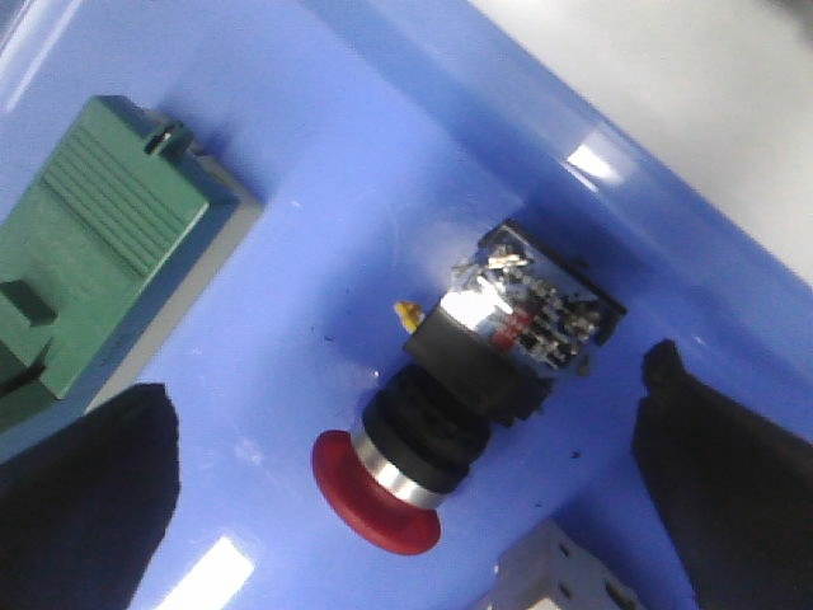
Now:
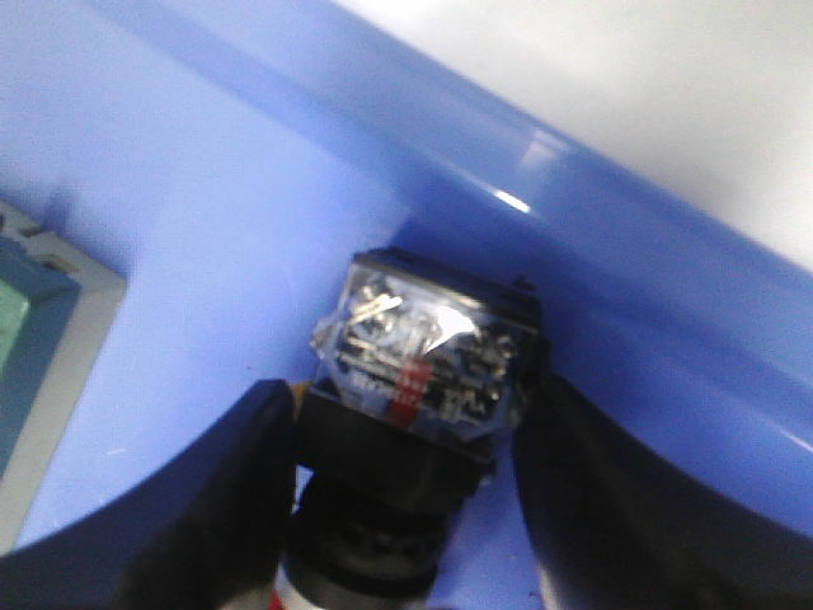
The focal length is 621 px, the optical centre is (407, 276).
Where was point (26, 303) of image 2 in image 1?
[206, 204]
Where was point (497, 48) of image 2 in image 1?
[598, 78]
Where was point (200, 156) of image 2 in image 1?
[344, 119]
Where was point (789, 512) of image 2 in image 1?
hidden
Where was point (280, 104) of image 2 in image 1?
[422, 90]
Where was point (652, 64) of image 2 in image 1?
[717, 113]
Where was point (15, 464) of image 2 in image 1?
[148, 333]
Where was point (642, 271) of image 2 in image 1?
[686, 262]
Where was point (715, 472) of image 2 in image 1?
hidden
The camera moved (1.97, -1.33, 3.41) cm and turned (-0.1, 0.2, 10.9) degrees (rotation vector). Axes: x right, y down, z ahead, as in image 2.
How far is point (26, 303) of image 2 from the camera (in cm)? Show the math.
Match in image 1: (206, 204)
Lens distortion: small
Without the rotation = (206, 204) rotated by (0.1, -0.2, -10.9) degrees = (193, 242)
Parallax in x = 193 - 26 = 167 px
Pixels from centre = 193 - 407 = -214 px
Depth = (focal length × move right - pixels from centre × move ahead) / parallax = (621 × 1.97 - (-214) × 3.41) / 167 = (1223.37 - (-729.74)) / 167 = 1953.11 / 167 = 11.7 cm
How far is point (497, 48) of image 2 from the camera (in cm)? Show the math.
Match in image 1: (598, 78)
Lens distortion: small
Without the rotation = (598, 78) rotated by (0.1, -0.2, -10.9) degrees = (555, 45)
Parallax in x = 555 - 497 = 58 px
Pixels from centre = 555 - 407 = 148 px
Depth = (focal length × move right - pixels from centre × move ahead) / parallax = (621 × 1.97 - 148 × 3.41) / 58 = (1223.37 - 504.68) / 58 = 718.69 / 58 = 12.4 cm
